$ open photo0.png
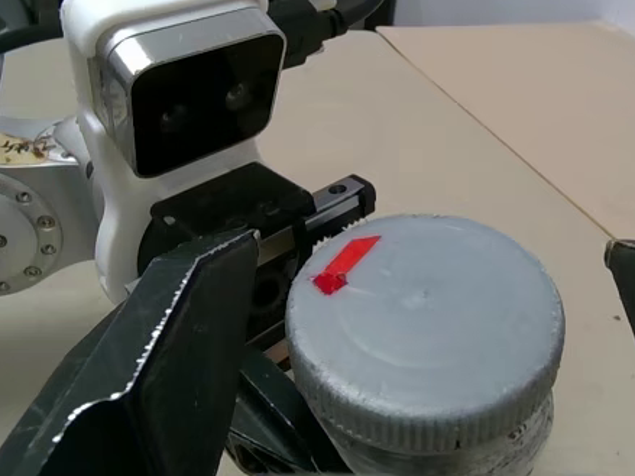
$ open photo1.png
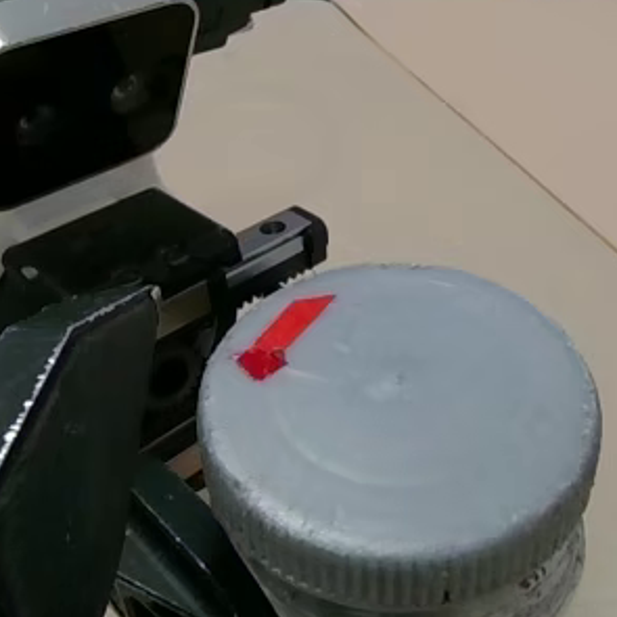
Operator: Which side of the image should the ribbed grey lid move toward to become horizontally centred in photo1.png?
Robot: Left.
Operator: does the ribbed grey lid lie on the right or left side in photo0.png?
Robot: Right.
